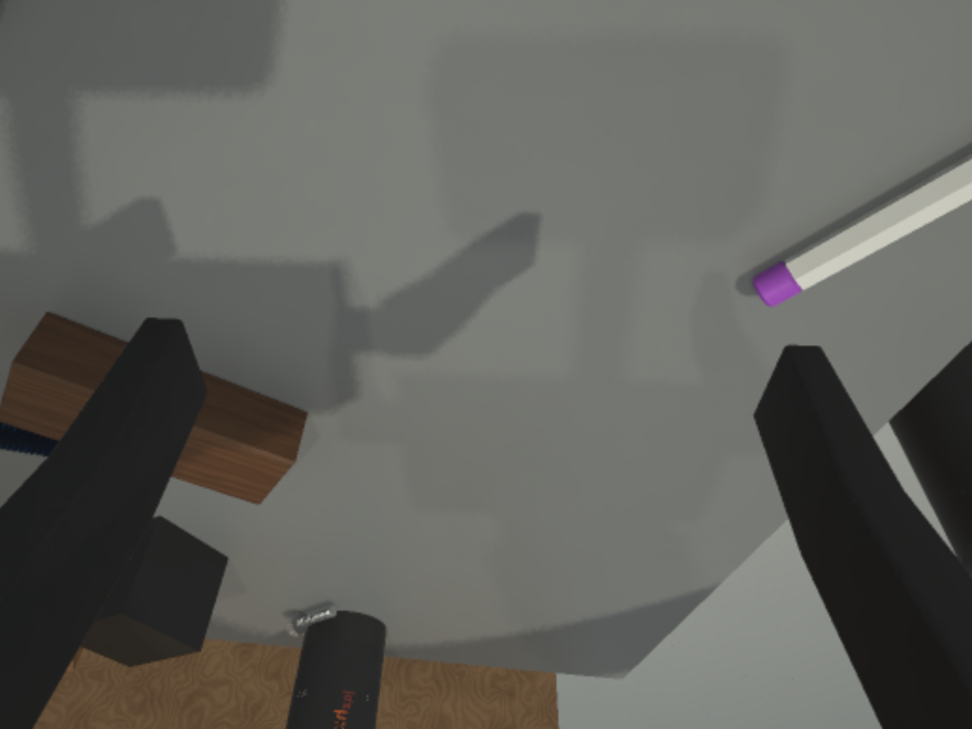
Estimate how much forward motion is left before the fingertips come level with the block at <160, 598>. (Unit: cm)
roughly 5.4 cm
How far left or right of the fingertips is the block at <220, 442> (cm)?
8.7 cm to the left
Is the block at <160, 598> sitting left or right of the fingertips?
left
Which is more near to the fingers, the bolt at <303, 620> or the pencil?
the pencil
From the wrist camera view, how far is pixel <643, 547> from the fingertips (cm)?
roughly 23.4 cm
